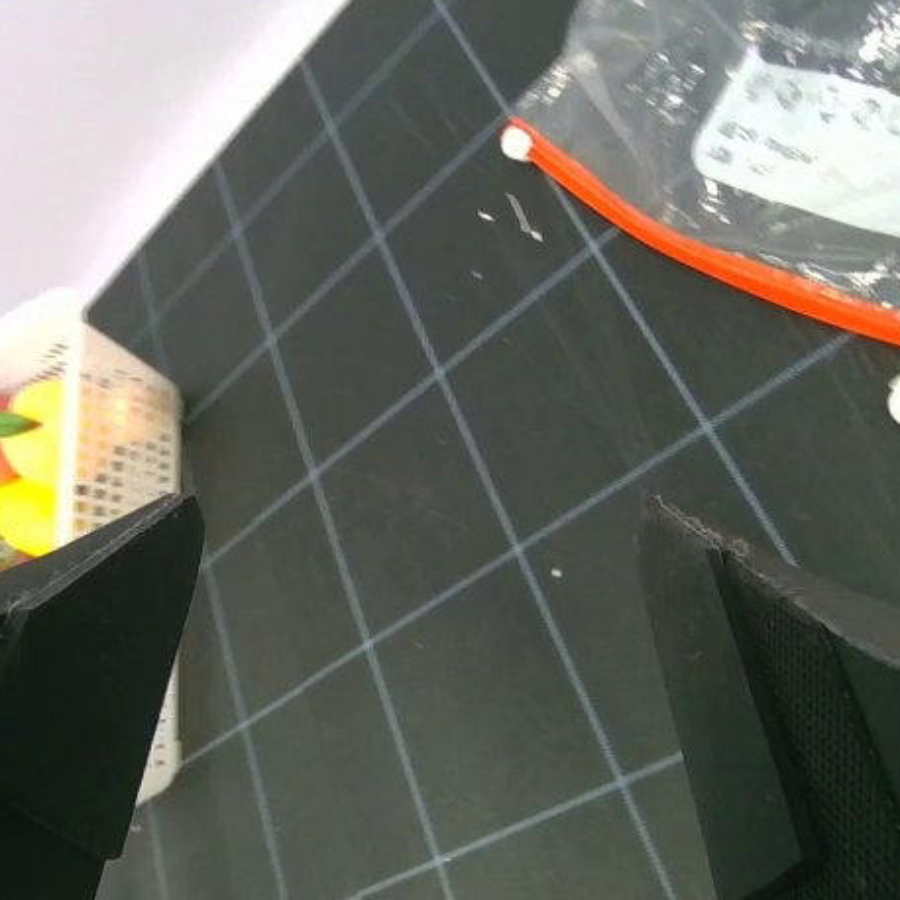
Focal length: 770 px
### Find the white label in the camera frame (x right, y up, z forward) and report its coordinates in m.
(0.162, 0.115, 0.311)

